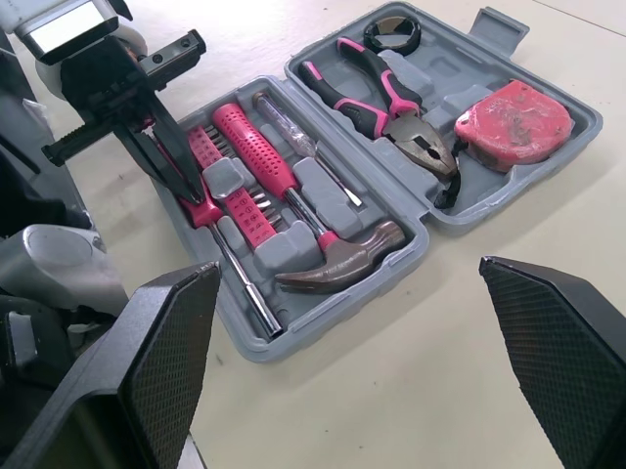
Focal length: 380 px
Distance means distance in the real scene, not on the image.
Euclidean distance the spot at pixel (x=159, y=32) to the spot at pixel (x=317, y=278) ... 360 mm
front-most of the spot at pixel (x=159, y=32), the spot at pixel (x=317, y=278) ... the spot at pixel (x=317, y=278)
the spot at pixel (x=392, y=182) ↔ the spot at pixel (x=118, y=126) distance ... 174 mm
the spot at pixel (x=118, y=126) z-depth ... 240 mm
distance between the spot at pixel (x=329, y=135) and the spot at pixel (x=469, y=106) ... 94 mm
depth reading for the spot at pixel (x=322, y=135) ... 261 mm
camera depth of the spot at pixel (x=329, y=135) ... 259 mm
